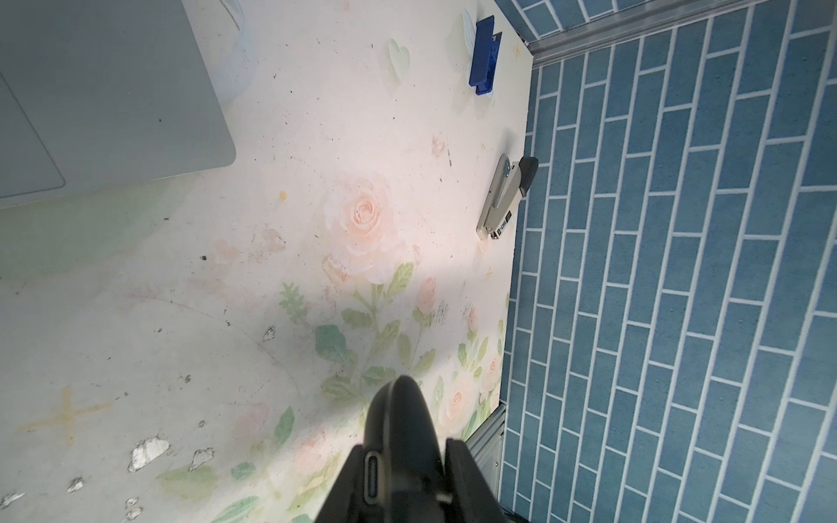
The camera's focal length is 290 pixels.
After rotating the photo 90 degrees clockwise, is the black mouse near x=398, y=408 lower or higher than the laptop near x=113, y=90?
A: higher
B: lower
-> B
If the laptop near x=113, y=90 is dragged toward the black mouse near x=398, y=408, which side of the laptop near x=113, y=90 trails, right or left?
A: right
B: left
-> B
If the laptop near x=113, y=90 and the black mouse near x=398, y=408 were slid sideways until both sat on one line of sight from the camera, which would be hidden behind the other, the black mouse near x=398, y=408 or the laptop near x=113, y=90?
A: the black mouse
B: the laptop
-> B
Which statement about distance from the camera is true: the laptop near x=113, y=90 is nearer or the black mouse near x=398, y=408 is nearer?
A: the black mouse is nearer
B: the laptop is nearer
-> A
